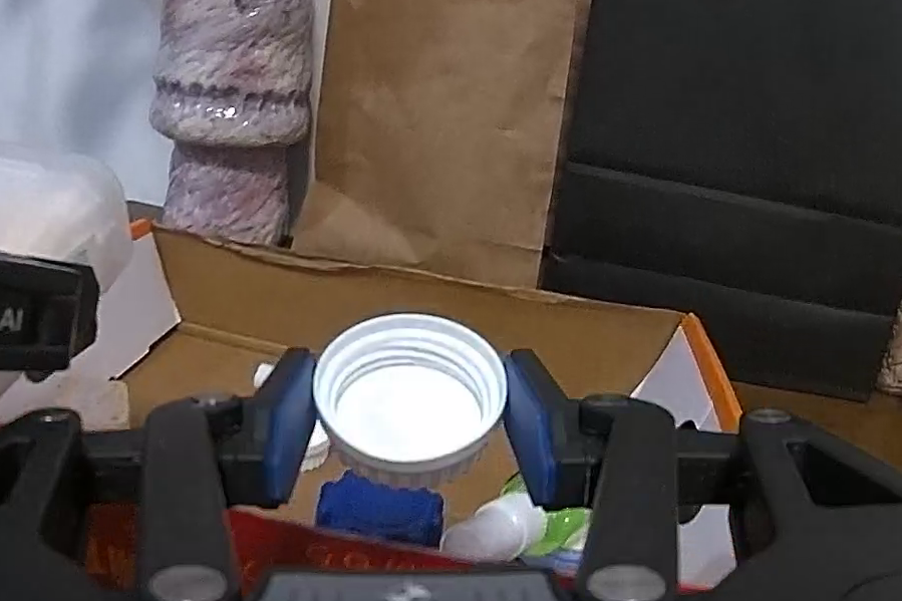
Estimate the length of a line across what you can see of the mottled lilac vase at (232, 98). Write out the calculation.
True span ≈ 12.9 cm
Opposite edges: (155, 90), (310, 106)
Apparent span = √((310 − 155)² + (106 − 90)²) = 156 px
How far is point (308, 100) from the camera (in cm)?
62.2
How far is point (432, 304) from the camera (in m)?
0.423
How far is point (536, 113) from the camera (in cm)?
54.4
